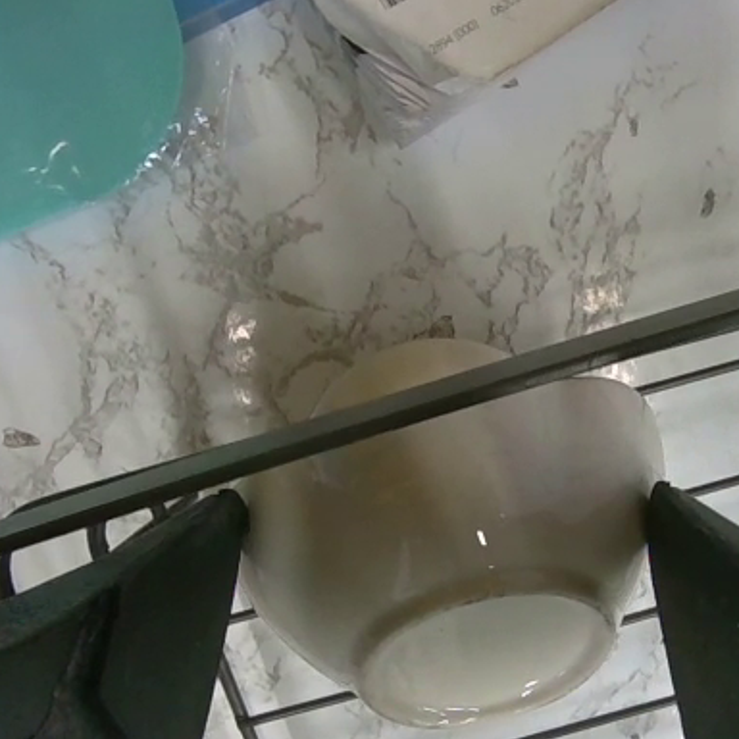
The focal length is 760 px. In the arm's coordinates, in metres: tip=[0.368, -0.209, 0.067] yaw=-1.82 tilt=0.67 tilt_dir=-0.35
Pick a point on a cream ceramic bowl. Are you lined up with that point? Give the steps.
Cream ceramic bowl: at (470, 614)
Spot straight below the gripper: (443, 509)
Offset right in the picture ≈ 0.003 m
Offset up in the picture ≈ -0.011 m
Picture right, in the arm's axes = (cos(yaw), sin(yaw)) = (cos(-1.82), sin(-1.82)) = (-0.247, -0.969)
Picture up, in the arm's axes = (-sin(yaw), cos(yaw)) = (0.969, -0.247)
Move = offset right * picture right + offset up * picture up = 0.003 * (-0.247, -0.969) + (-0.011) * (0.969, -0.247) = (-0.011, 0.000) m
Target = tip + move = (0.368, -0.209) + (-0.011, 0.000) = (0.357, -0.209) m
Distance to move = sqrt((-0.011)^2 + 0.000^2) = 0.011 m
Lined up (within 0.02 m)? 0.011 < 0.02, so yes
